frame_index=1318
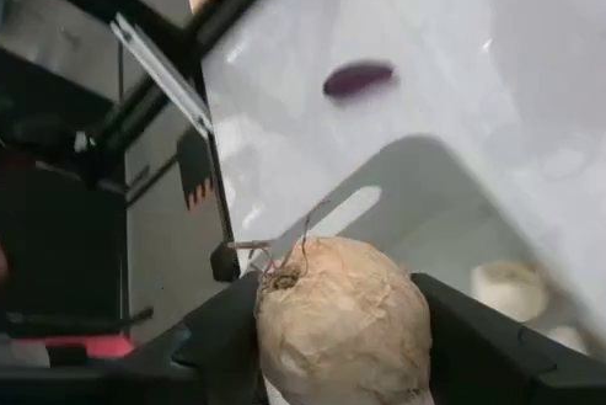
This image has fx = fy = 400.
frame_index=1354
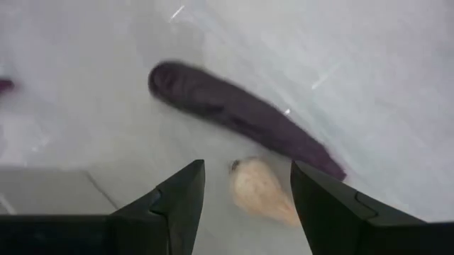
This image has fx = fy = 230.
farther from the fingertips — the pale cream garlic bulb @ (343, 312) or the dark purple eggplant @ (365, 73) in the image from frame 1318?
The dark purple eggplant
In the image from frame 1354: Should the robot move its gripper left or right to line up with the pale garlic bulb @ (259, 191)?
Right
